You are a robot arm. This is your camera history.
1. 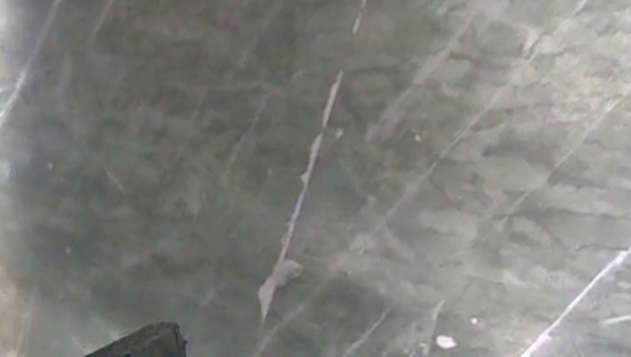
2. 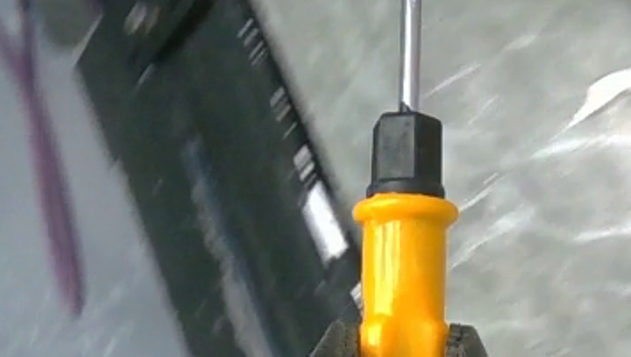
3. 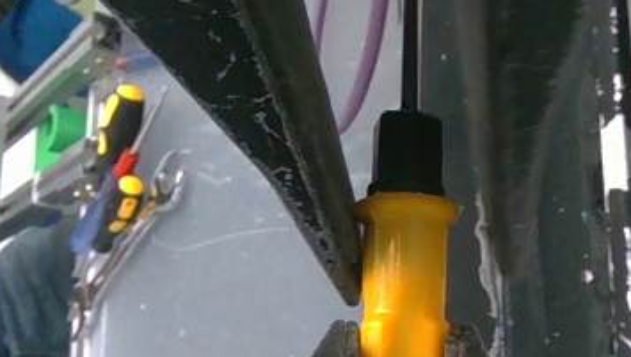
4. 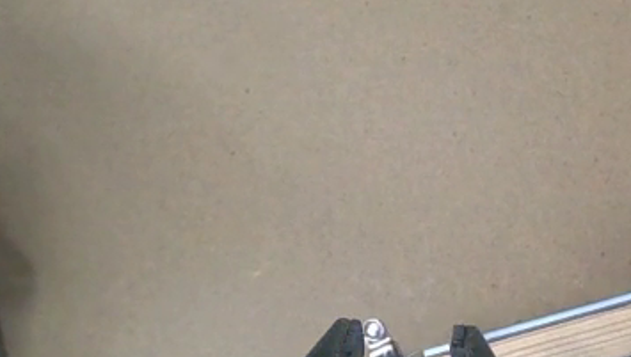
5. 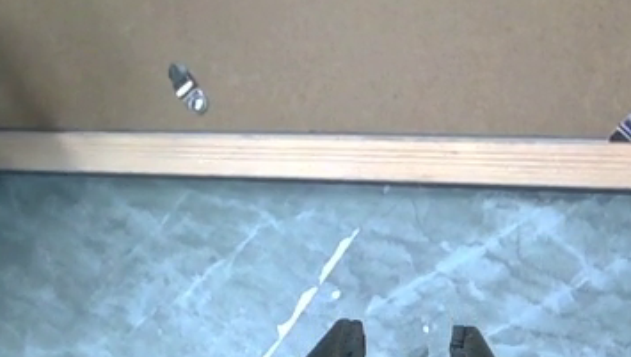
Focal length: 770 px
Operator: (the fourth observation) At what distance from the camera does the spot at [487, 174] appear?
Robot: 245 mm
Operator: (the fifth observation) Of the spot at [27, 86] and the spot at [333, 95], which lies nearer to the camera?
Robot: the spot at [333, 95]
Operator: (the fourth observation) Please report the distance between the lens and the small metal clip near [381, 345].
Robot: 250 mm
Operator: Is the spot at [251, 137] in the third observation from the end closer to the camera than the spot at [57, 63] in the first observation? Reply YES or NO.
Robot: YES
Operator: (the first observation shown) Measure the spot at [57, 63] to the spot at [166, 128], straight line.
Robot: 79 mm
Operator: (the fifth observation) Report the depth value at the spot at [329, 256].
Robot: 289 mm
